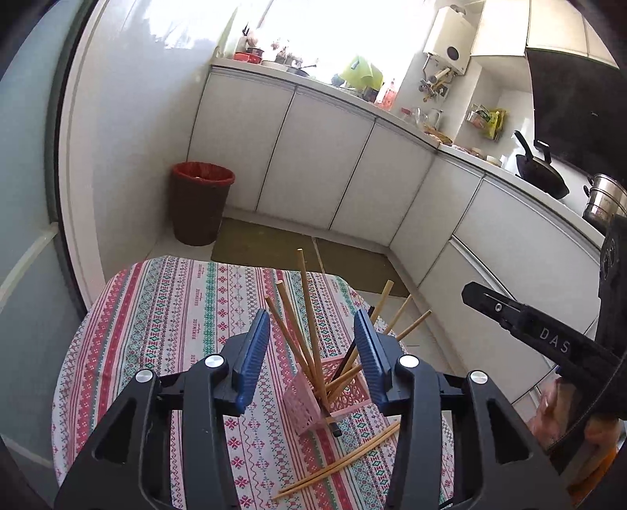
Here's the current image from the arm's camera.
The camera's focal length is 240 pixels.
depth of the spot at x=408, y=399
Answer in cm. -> Approximately 6.4 cm.
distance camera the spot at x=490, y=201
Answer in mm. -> Approximately 763 mm.
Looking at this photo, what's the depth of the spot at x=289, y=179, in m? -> About 1.103 m from the camera.
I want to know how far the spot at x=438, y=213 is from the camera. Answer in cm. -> Around 105.1 cm.
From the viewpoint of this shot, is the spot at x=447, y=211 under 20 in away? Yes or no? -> No.
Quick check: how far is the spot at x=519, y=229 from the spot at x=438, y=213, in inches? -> Around 18.1 in, point to point.
